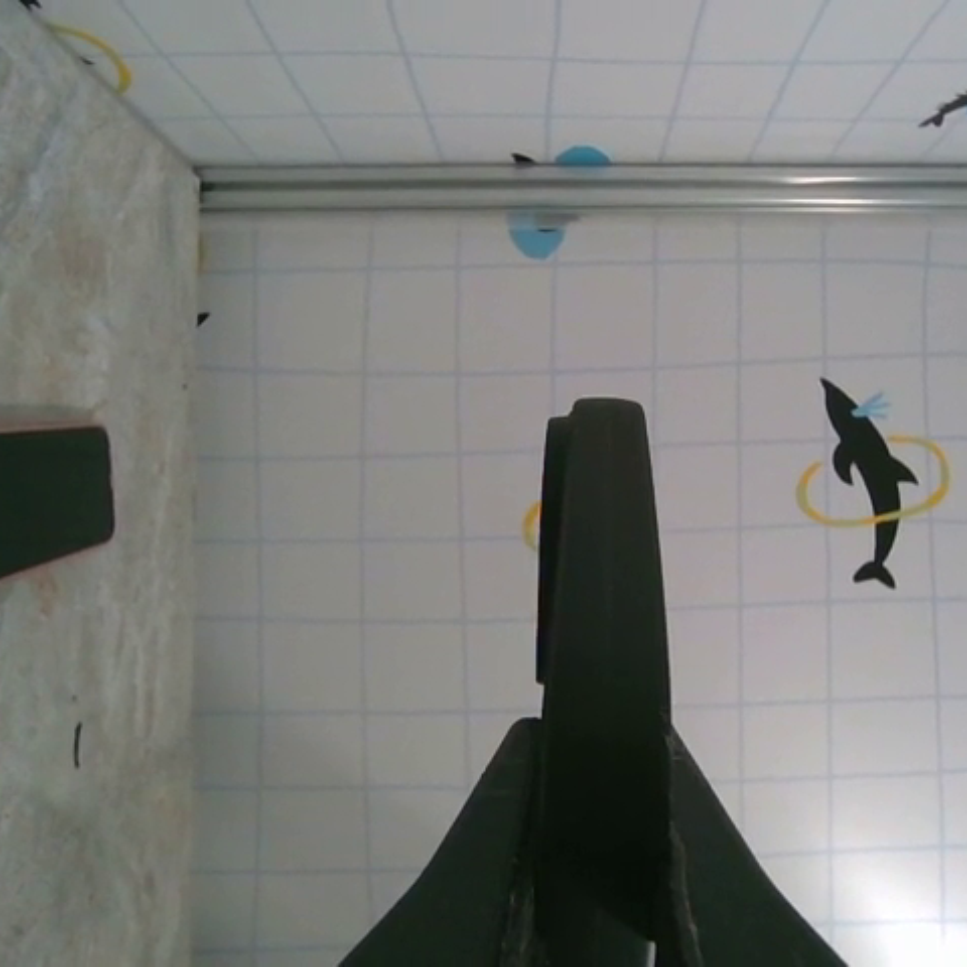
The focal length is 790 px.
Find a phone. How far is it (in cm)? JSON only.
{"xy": [25, 494], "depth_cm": 39.2}
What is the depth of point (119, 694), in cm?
49.9
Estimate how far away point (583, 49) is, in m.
0.502
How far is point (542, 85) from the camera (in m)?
0.544
